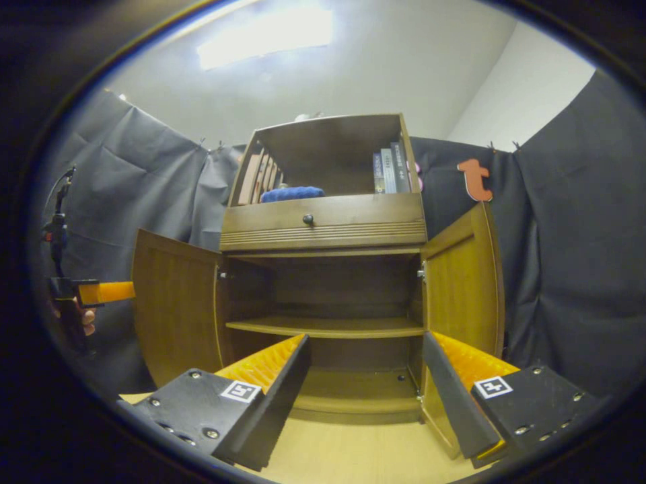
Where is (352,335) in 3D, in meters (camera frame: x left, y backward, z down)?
(-0.062, -0.468, 0.254)

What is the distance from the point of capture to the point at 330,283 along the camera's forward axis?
33.35 inches

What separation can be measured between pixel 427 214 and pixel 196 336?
990 millimetres

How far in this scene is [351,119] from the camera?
0.678 m

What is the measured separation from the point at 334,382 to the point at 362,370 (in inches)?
6.19

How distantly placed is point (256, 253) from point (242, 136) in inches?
85.81

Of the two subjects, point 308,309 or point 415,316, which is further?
point 308,309

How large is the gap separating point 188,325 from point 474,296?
0.555 metres

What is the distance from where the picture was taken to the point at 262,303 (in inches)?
29.38

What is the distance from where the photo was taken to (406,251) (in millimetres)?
467

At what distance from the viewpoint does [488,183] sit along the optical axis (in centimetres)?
85.0

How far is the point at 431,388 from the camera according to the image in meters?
0.348

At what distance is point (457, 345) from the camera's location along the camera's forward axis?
10.7 centimetres

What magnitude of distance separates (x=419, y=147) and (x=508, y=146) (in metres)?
0.834

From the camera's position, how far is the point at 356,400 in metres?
0.478

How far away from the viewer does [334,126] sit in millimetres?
724

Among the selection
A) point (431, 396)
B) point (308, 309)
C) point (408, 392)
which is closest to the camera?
point (431, 396)

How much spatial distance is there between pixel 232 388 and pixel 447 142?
4.467 ft

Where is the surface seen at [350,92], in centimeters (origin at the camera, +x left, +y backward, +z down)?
(-17.7, -168.0, -171.7)

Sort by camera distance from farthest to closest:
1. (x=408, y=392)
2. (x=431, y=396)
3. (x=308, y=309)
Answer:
1. (x=308, y=309)
2. (x=408, y=392)
3. (x=431, y=396)

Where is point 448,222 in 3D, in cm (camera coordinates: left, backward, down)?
(-55.5, -84.5, -10.6)

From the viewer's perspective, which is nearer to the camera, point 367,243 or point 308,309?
point 367,243

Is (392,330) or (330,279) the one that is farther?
(330,279)
